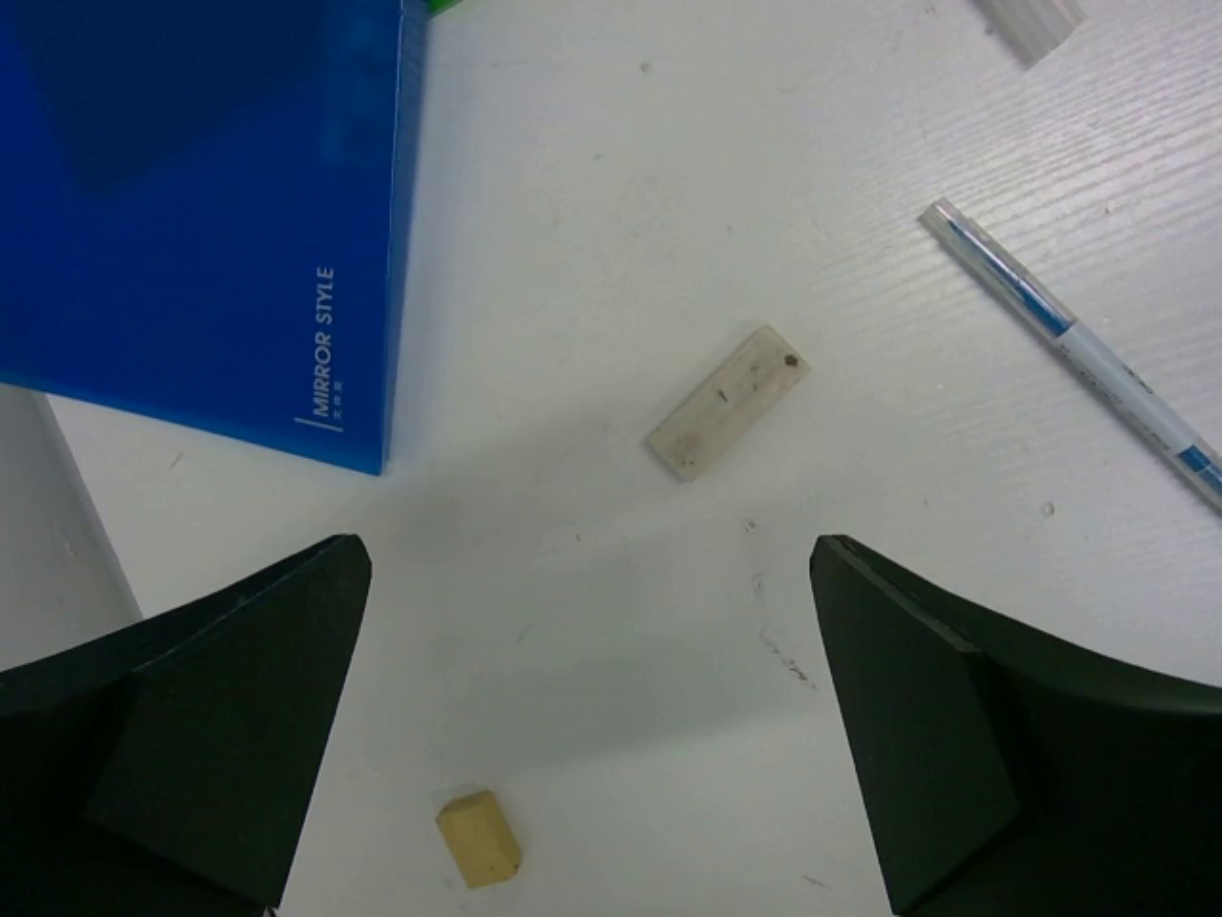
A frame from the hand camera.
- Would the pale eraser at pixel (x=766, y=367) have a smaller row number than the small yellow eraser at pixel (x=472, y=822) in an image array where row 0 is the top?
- Yes.
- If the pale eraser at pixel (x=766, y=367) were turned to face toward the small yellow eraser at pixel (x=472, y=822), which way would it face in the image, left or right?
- Left.
